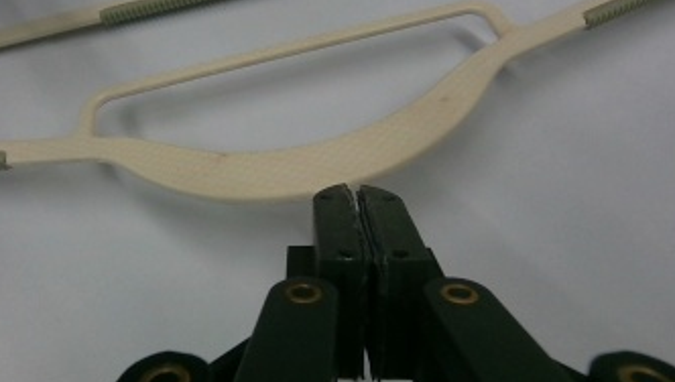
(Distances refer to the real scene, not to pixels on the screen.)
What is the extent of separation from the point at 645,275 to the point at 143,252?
0.507 feet

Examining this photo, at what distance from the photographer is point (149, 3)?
192mm

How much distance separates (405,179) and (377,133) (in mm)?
31

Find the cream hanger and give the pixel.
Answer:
(271, 169)

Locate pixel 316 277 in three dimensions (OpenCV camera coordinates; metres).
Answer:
(-0.004, 0.015, 0.078)

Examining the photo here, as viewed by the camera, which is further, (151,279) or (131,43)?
(131,43)

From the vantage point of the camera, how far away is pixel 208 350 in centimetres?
12.3

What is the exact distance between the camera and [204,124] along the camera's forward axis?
0.164 metres

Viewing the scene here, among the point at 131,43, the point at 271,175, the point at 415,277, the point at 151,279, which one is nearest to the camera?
the point at 415,277

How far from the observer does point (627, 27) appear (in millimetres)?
174

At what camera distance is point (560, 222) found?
5.56 inches

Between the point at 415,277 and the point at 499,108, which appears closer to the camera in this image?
the point at 415,277

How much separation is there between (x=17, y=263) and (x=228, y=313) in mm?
77

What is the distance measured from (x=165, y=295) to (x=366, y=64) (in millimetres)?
111

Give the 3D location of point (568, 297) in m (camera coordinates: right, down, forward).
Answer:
(0.067, 0.031, 0.131)

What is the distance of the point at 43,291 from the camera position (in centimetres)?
13.8

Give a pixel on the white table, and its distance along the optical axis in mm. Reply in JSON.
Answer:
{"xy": [596, 204], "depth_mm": 143}

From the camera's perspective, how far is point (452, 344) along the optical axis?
0.202 feet

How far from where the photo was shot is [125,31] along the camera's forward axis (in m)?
0.187
